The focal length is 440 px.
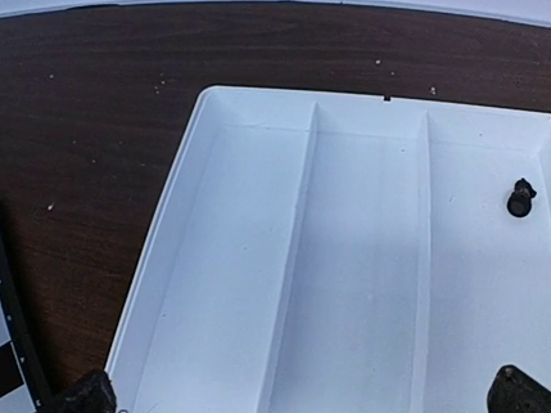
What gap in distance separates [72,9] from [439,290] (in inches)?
21.22

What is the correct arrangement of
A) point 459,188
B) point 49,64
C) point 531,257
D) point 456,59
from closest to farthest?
point 531,257
point 459,188
point 456,59
point 49,64

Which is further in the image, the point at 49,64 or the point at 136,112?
the point at 49,64

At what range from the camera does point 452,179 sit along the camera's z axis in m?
0.295

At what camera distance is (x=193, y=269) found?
0.280 m

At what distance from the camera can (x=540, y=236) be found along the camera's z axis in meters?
0.263

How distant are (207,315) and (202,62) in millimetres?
246

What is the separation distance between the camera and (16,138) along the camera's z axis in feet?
1.214

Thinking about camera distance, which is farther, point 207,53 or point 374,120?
point 207,53

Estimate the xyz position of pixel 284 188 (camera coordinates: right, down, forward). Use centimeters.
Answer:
(0.6, -1.3, 30.5)

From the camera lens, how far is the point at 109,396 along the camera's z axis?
0.097 meters

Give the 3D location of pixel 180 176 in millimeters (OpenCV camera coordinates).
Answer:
(-62, -19, 280)

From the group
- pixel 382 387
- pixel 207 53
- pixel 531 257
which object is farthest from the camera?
pixel 207 53

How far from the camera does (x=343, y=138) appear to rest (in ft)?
1.059

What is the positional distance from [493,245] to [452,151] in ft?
0.267

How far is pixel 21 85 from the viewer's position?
1.360 ft

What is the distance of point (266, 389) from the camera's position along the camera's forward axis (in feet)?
0.764

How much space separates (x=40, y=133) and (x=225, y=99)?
0.194m

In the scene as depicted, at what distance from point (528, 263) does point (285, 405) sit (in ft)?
0.587

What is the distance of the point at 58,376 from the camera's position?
9.76 inches

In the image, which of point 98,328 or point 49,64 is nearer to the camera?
point 98,328

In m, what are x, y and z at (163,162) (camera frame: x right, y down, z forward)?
(-0.088, -0.033, 0.333)

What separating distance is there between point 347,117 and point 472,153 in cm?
9.9
